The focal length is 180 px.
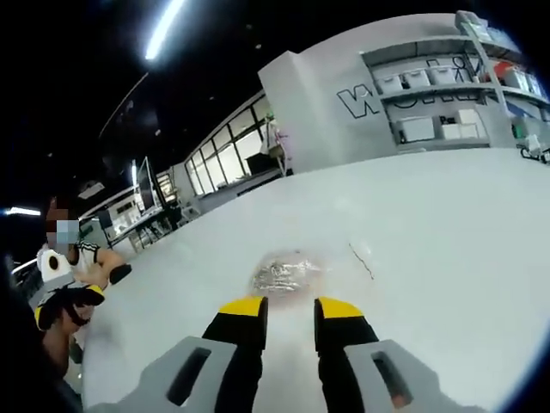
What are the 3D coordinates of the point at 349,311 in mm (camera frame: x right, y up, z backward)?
(34, -51, -82)

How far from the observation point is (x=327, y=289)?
155 mm

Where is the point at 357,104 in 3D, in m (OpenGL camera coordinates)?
(0.915, 1.412, -1.886)

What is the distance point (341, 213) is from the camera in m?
0.32

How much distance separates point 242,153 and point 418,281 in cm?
452.8

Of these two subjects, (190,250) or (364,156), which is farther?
(364,156)

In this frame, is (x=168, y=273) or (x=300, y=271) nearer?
(x=300, y=271)

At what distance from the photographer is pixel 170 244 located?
53.9 centimetres

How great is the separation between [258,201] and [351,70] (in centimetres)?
224.0

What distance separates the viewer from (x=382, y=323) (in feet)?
0.32

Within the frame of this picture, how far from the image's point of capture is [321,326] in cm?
7.3

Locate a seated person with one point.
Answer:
(86, 258)

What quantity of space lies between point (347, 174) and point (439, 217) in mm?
515

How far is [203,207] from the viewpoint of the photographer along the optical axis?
3.04 m

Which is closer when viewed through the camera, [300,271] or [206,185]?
[300,271]

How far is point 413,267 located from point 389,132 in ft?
7.61

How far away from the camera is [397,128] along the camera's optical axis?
66.62 inches

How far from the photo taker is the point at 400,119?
5.465ft
